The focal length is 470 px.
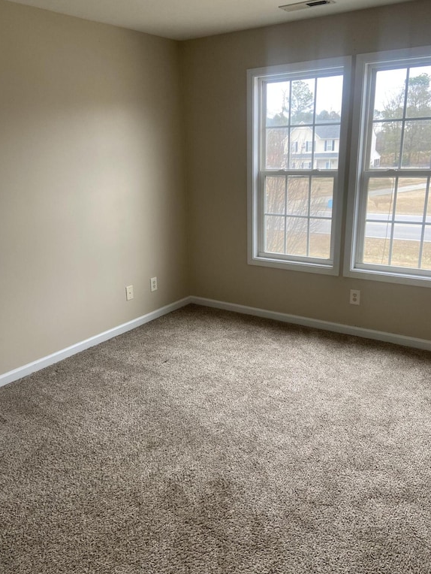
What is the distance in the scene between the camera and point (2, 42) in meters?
2.87

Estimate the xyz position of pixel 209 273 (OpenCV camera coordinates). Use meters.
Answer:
(-0.05, -0.13, 4.56)

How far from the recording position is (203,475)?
2200 mm

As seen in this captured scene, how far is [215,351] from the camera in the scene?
11.7 ft

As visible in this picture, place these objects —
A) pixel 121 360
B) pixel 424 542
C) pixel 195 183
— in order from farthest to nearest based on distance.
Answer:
1. pixel 195 183
2. pixel 121 360
3. pixel 424 542

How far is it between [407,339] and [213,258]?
6.18ft

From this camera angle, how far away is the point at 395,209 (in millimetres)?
3503

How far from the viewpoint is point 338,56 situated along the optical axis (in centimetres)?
342

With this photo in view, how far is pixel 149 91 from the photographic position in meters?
3.95

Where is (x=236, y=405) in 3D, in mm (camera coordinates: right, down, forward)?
(130, 718, 2817)

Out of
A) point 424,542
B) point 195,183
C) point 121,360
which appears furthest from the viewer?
point 195,183

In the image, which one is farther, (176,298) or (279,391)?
(176,298)

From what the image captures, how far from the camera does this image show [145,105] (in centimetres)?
392

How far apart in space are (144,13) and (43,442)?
283 centimetres

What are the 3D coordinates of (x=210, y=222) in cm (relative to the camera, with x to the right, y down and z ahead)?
(-5, -60, 441)

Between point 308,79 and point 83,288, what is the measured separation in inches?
94.5

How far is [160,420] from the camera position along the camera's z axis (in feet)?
8.78

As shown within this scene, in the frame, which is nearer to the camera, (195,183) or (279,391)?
(279,391)

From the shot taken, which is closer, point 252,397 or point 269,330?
point 252,397

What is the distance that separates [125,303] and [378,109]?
250 cm

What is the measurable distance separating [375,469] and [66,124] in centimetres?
293

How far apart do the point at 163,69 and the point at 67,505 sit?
3472 millimetres

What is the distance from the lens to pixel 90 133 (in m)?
3.50
